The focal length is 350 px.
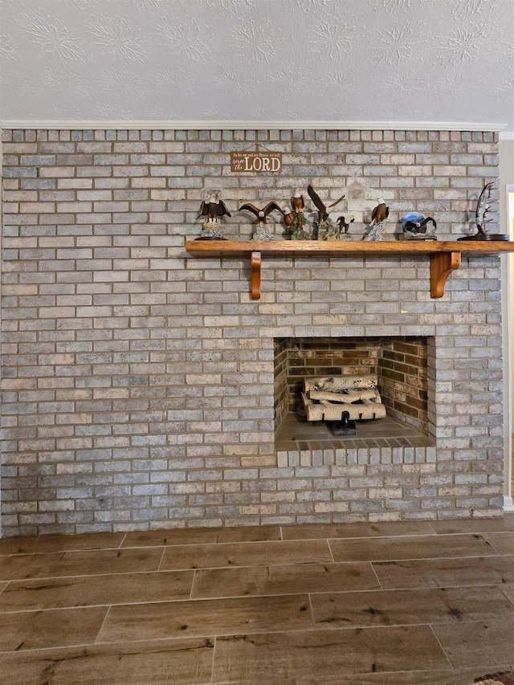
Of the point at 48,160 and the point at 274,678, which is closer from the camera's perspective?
the point at 274,678

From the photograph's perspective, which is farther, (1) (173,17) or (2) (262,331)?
(2) (262,331)

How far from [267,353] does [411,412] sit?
1.12 m

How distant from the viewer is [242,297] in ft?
6.86

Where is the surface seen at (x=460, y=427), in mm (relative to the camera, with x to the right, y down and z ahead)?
(1244, 520, 2160)

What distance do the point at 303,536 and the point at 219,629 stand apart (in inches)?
27.4

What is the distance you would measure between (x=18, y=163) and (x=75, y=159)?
323 millimetres

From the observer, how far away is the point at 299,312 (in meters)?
2.11

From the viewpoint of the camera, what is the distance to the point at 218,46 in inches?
58.6

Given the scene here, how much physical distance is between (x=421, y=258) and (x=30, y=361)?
2391 millimetres

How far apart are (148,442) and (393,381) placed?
1.75m

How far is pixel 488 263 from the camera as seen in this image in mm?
2154

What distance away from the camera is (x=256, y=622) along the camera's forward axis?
4.73ft

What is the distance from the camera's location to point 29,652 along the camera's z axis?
134 cm

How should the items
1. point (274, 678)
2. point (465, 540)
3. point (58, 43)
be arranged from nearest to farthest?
1. point (274, 678)
2. point (58, 43)
3. point (465, 540)

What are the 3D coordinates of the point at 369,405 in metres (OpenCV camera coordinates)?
(0.75, 0.42, 2.37)

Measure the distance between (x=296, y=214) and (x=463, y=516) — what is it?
2064 millimetres

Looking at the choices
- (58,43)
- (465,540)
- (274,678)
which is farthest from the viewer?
(465,540)

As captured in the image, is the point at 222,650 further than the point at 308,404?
No

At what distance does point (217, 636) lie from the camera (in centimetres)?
139

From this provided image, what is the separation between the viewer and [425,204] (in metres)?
2.13

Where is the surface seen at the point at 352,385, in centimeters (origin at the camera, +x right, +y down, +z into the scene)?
(68, 30, 253)

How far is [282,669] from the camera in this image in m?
1.26
